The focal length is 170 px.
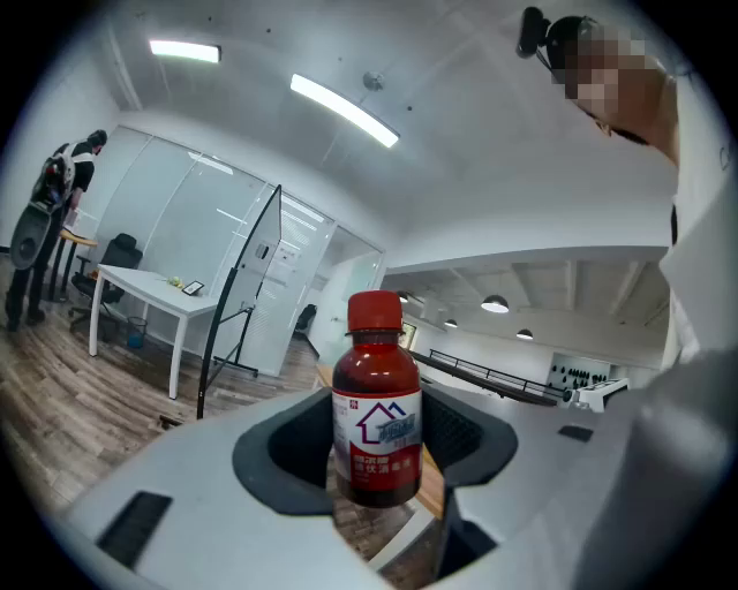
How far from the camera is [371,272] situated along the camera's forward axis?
117.00 inches

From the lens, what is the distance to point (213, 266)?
5.443ft

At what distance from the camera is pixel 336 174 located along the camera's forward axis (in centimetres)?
241.8

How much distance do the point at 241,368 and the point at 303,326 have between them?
9.332 feet

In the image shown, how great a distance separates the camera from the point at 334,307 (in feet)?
11.871

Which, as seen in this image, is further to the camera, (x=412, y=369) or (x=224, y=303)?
(x=224, y=303)

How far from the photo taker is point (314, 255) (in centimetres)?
237.2

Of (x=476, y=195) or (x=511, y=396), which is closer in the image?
(x=511, y=396)

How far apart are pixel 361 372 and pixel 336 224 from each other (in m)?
2.753

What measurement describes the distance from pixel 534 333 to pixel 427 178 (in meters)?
5.925

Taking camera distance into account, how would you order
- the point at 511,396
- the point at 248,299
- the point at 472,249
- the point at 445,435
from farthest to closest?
the point at 472,249, the point at 248,299, the point at 511,396, the point at 445,435

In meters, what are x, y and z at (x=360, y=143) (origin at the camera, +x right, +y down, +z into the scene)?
(-0.198, -2.344, 2.100)

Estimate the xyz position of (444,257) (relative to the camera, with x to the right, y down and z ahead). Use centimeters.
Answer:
(88.9, -52.5, 206.7)

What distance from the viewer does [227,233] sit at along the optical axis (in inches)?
67.91

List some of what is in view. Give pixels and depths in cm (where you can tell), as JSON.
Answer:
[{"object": "small bottle", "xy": [376, 403], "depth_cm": 6.9}, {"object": "person", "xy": [84, 168]}]

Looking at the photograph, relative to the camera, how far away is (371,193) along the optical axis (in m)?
2.789

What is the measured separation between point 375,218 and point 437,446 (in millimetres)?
3153

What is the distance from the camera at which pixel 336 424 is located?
0.076 m
